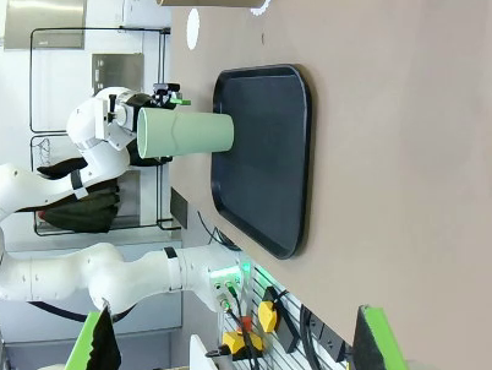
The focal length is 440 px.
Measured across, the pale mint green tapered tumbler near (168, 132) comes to 7.0 centimetres.
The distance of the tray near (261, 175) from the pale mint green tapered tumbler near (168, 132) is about 17.0 centimetres.
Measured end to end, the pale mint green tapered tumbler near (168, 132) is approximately 16.5 centimetres.
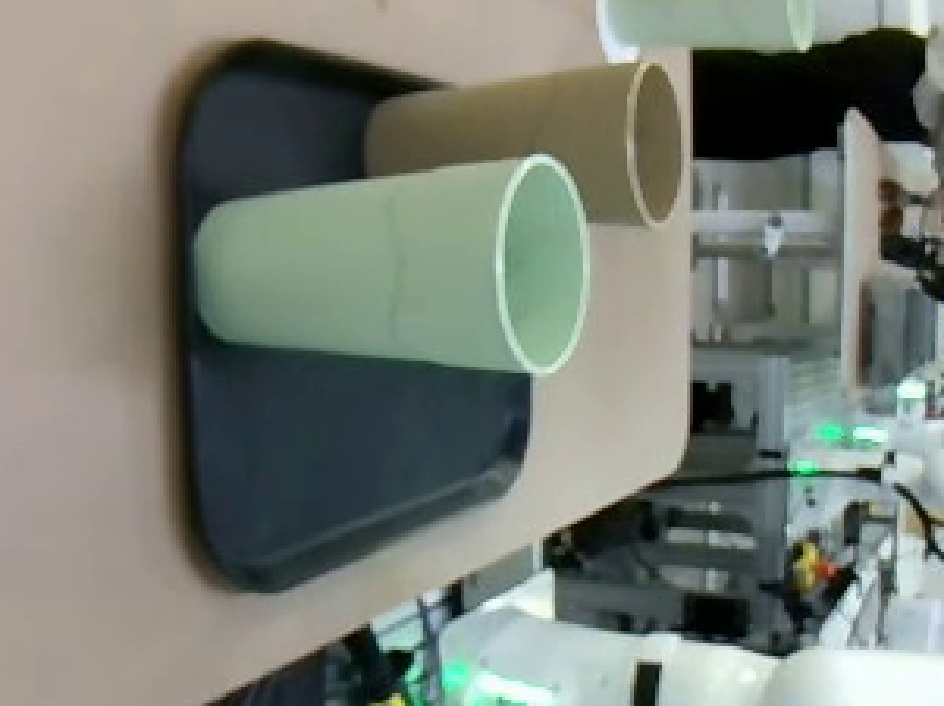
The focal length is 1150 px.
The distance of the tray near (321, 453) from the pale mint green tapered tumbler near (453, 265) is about 20.3 centimetres.
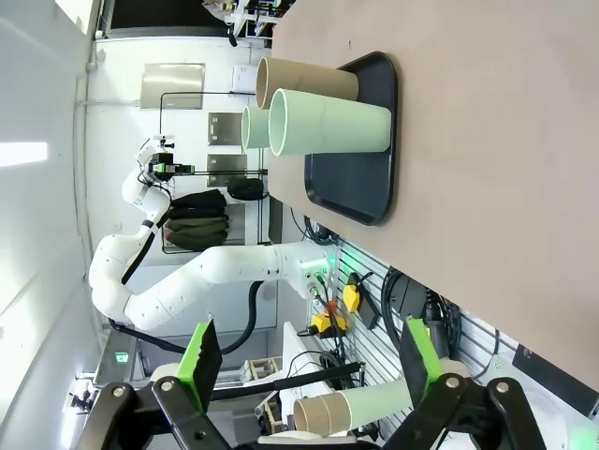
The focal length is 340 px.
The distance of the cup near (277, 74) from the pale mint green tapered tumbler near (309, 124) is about 13.5 centimetres.
